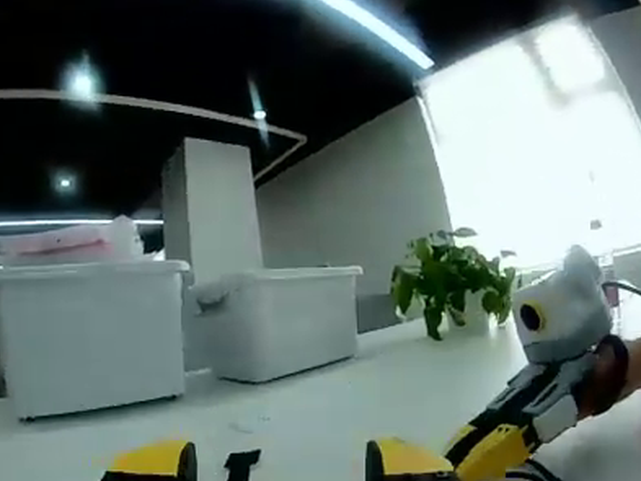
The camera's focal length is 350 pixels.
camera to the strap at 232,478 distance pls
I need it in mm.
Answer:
247 millimeters
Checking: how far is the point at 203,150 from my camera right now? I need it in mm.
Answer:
3013 millimeters
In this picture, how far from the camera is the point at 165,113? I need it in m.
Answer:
2.983 meters
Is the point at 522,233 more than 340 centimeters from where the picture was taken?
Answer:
no
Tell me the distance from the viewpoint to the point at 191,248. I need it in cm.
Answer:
270.6 centimeters
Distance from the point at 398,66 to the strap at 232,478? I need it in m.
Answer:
3.296 meters
